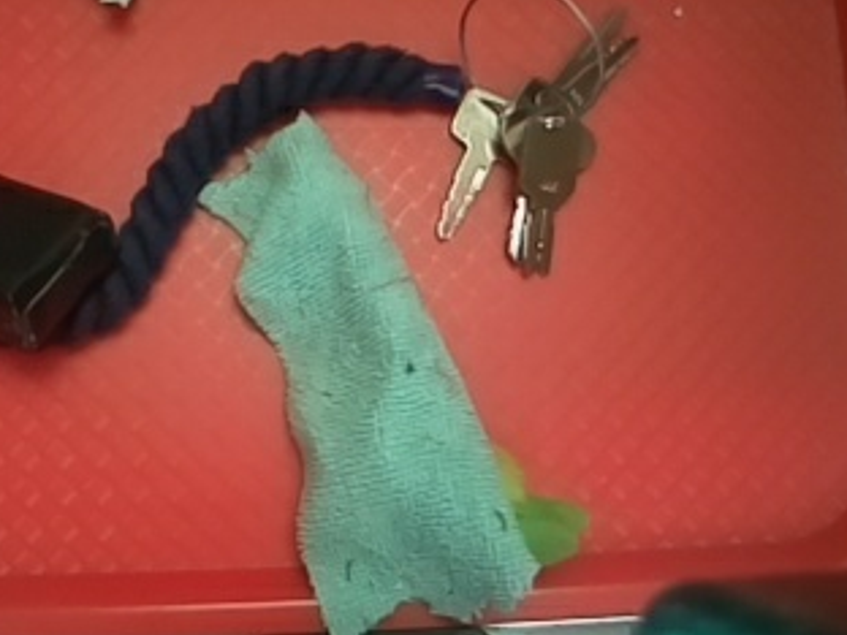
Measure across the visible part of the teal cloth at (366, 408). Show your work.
Real size ≈ 14.9 cm
Endpoints: (273, 139), (437, 611)
Size in pixels = sqrt((437 - 273)^2 + (611 - 139)^2) = 500 px
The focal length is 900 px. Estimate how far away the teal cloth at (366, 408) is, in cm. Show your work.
Depth = focal length * real size / size in pixels = 900 * 14.9 / 500 = 26.8 cm
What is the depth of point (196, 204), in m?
0.29
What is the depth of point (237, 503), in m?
0.28
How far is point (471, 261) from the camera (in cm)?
29.0
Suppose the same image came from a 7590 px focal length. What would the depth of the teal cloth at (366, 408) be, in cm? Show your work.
Depth = focal length * real size / size in pixels = 7590 * 14.9 / 500 = 226.2 cm
